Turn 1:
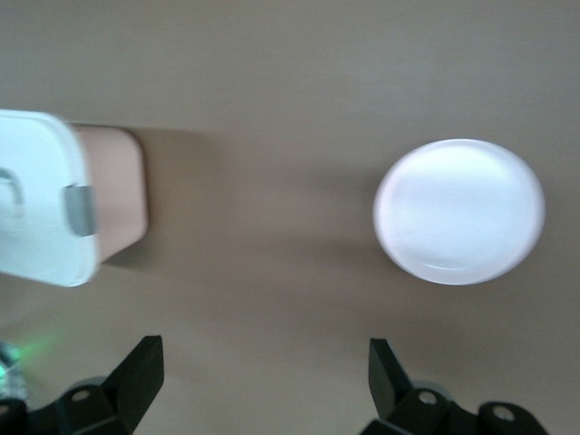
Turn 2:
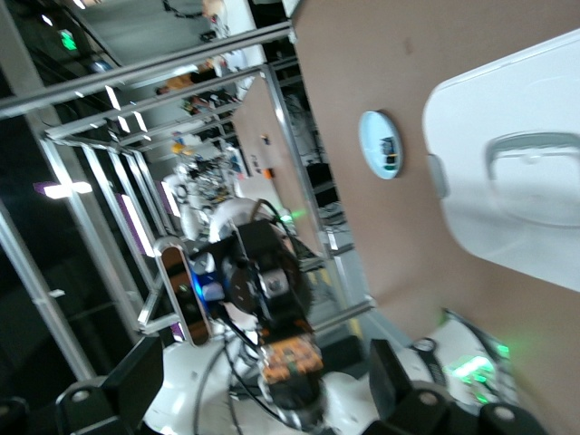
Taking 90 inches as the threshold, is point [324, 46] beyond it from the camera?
no

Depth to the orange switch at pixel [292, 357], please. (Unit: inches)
9.6 inches

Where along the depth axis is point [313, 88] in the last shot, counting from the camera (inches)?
50.8 inches

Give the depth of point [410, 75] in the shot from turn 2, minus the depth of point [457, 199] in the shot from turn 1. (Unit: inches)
11.4 inches

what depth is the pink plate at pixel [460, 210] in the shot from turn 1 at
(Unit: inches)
17.2 inches

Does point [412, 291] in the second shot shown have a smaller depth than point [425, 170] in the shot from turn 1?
no

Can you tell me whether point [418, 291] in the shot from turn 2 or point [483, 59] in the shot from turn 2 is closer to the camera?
point [483, 59] in the shot from turn 2

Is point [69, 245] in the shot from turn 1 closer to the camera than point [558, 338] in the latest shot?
yes

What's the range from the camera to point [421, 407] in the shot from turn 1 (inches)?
3.9 inches

